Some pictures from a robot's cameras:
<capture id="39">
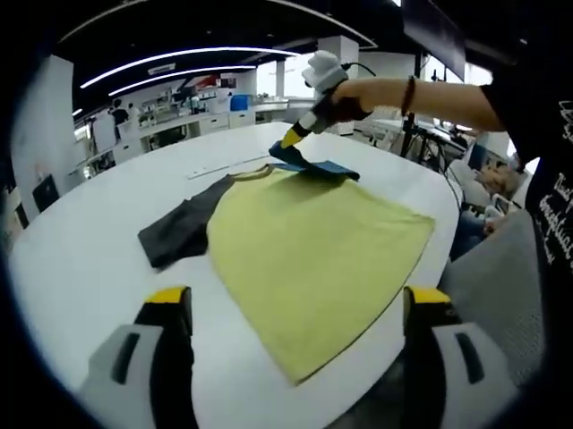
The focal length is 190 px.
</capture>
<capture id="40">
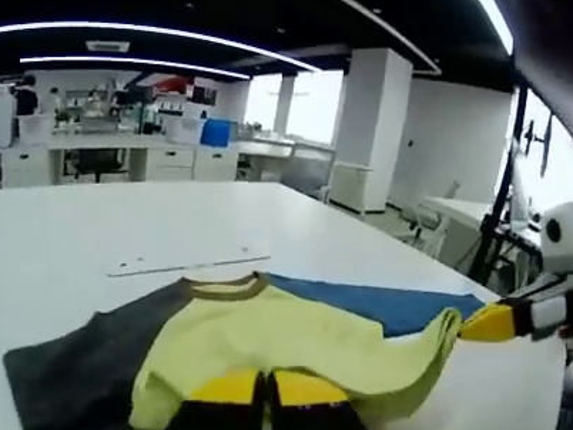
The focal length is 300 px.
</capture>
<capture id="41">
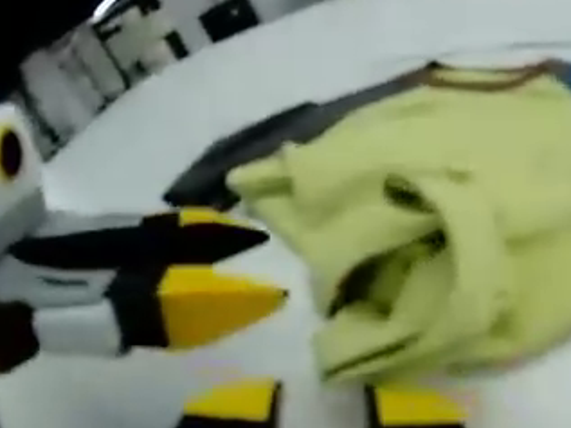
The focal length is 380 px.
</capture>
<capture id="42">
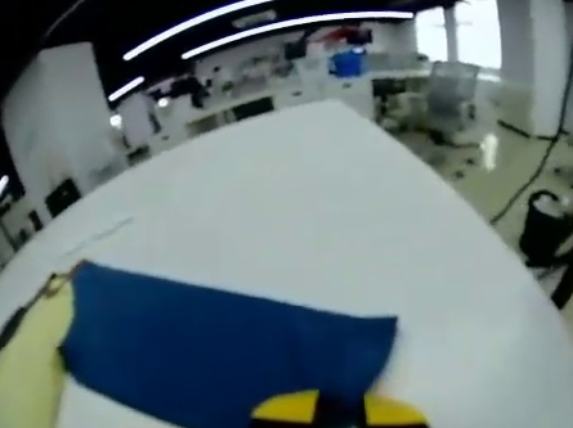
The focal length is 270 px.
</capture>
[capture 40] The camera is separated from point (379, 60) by 163.4 in.
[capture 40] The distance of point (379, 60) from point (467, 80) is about 63.8 in.
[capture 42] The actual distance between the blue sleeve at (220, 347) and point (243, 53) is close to 274.4 in.
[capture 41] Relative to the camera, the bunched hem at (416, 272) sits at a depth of 5.9 in.
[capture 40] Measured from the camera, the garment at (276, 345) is 12.7 in away.
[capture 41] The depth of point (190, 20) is 113.0 in.
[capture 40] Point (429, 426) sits 9.1 in from the camera.
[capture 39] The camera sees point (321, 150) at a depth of 27.1 in.
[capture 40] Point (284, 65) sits 237.9 in from the camera.
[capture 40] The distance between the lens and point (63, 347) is 8.6 in.
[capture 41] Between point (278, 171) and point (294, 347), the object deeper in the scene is point (278, 171).
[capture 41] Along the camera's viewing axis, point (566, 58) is 10.2 in out.
